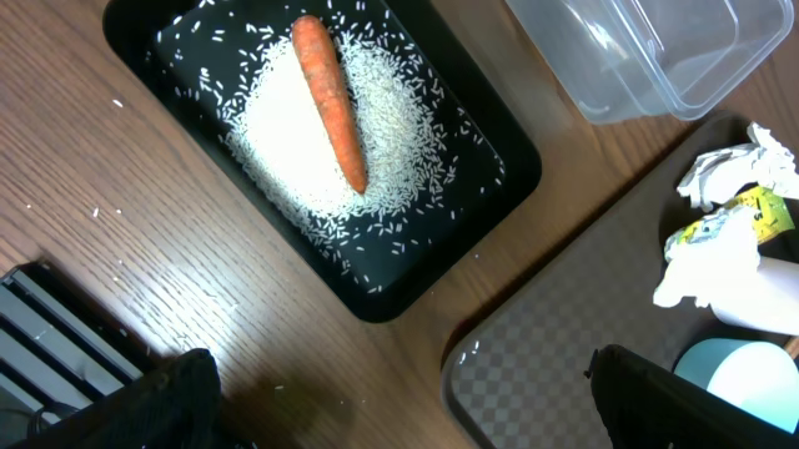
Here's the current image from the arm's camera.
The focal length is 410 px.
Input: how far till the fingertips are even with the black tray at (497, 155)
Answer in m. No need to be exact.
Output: 0.26 m
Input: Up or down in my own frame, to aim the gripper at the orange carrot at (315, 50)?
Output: Up
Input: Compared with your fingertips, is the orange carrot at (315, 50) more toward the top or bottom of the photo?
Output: Top
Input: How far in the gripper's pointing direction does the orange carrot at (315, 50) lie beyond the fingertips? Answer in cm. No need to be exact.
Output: 23 cm
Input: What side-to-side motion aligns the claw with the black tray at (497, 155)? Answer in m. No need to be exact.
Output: Right: 0.08 m
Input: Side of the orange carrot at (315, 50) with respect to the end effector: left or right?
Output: Left
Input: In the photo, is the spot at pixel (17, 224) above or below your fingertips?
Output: Above
